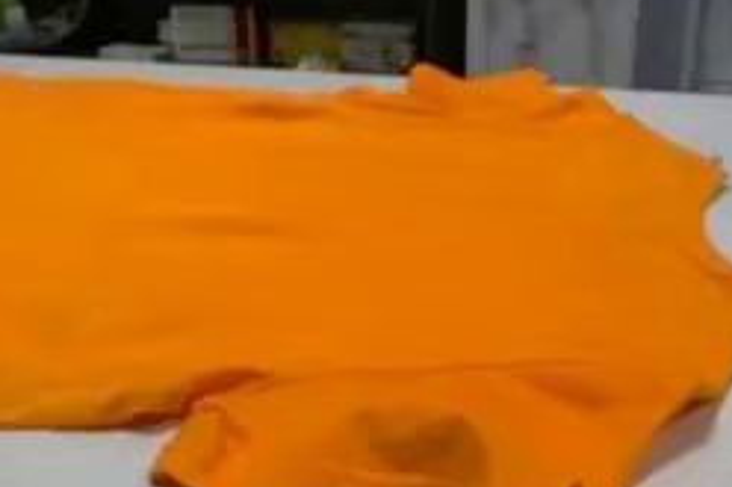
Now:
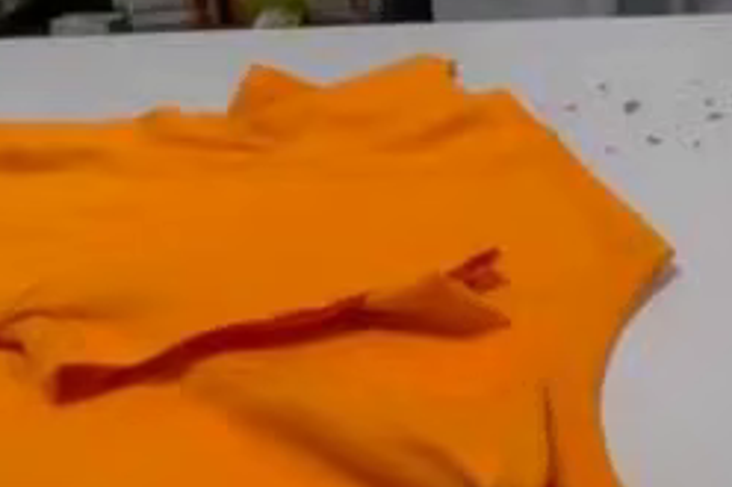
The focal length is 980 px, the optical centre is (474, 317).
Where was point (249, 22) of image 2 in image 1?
[291, 64]
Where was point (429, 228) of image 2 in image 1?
[586, 232]
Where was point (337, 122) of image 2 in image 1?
[491, 153]
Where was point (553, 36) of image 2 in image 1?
[640, 104]
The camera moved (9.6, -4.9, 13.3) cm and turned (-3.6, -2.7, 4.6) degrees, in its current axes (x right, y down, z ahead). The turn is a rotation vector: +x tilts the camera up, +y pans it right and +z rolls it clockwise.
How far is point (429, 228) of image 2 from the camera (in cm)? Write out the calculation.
In image 1: (586, 232)
Lens distortion: small
Corrected for the turn = (586, 232) rotated by (3.6, 2.7, -4.6) degrees = (624, 158)
Parallax in x = 624 - 429 = 195 px
Pixels from centre = 624 - 474 = 150 px
Depth = (focal length * move right - pixels from centre * move ahead) / parallax = (980 * 9.6 - 150 * 13.3) / 195 = (9408 - 1995) / 195 = 7413 / 195 = 38.0 cm
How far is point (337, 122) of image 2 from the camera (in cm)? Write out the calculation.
In image 1: (491, 153)
Lens distortion: small
Corrected for the turn = (491, 153) rotated by (3.6, 2.7, -4.6) degrees = (522, 86)
Parallax in x = 522 - 337 = 185 px
Pixels from centre = 522 - 474 = 48 px
Depth = (focal length * move right - pixels from centre * move ahead) / parallax = (980 * 9.6 - 48 * 13.3) / 185 = (9408 - 638.4) / 185 = 8769.6 / 185 = 47.4 cm
